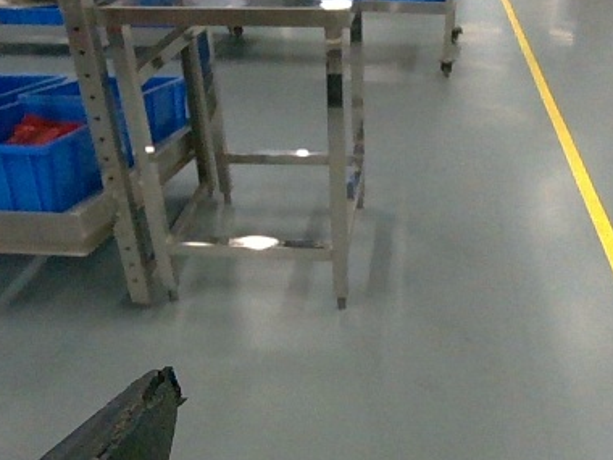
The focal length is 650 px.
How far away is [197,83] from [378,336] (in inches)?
38.91

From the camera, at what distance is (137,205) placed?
67.13 inches

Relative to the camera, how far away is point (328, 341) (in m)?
1.64

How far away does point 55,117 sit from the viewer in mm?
1927

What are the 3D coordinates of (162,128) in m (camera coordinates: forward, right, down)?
(2.157, -0.459, -0.327)

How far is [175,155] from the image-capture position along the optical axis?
6.903 feet

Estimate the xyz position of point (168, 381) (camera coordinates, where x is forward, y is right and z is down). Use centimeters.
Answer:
(9.9, -2.0, 2.3)

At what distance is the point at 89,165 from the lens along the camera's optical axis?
1649 mm

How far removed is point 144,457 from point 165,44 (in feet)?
5.63

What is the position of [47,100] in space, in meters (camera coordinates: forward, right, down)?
(1.931, -0.728, -0.366)

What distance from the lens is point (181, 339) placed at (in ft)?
5.51

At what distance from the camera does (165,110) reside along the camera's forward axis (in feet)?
7.05

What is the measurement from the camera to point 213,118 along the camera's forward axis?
2149mm

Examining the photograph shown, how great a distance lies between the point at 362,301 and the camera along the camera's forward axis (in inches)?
69.86
